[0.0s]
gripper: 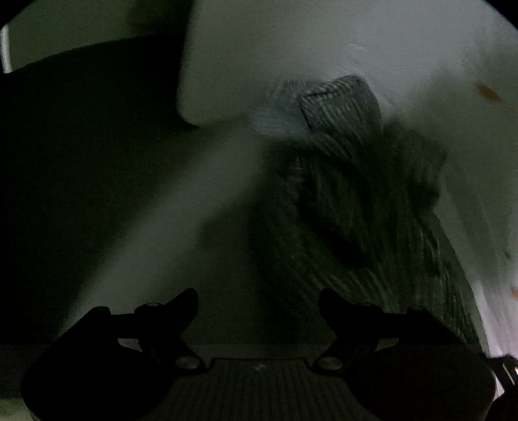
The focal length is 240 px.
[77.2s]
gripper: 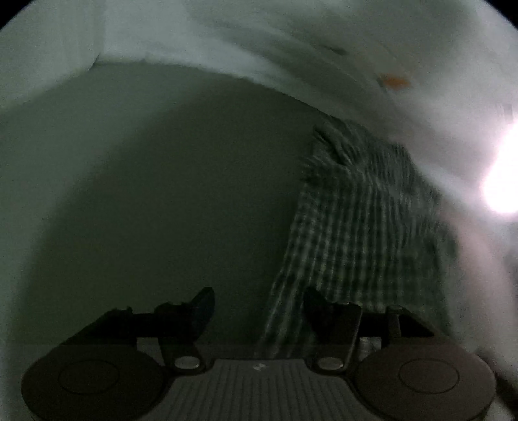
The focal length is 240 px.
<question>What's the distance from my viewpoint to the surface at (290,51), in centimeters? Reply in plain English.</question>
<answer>About 37.8 cm from the camera.</answer>
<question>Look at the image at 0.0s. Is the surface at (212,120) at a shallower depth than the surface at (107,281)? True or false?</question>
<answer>false</answer>
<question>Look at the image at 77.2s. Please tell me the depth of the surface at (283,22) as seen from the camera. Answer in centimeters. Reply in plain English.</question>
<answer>Close to 33.0 cm.</answer>
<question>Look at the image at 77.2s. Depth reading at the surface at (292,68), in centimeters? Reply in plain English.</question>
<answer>The camera is 40.6 cm from the surface at (292,68).</answer>
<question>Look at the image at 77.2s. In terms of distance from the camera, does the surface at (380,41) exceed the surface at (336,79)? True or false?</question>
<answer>false</answer>
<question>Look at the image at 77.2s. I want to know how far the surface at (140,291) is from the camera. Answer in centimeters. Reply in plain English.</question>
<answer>Looks like 18.0 cm.</answer>
